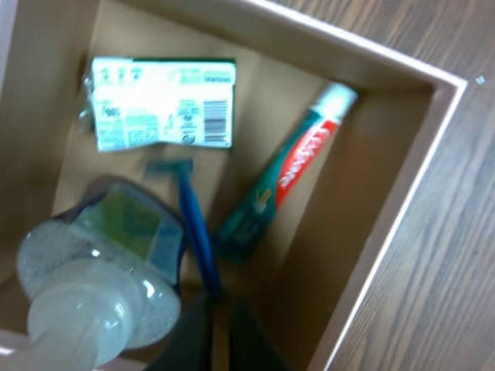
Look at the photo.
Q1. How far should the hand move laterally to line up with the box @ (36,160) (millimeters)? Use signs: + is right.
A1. -108

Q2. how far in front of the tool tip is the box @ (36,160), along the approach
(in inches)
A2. 4.4

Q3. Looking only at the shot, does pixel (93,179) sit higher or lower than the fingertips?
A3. higher

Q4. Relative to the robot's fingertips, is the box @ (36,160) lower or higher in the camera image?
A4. higher

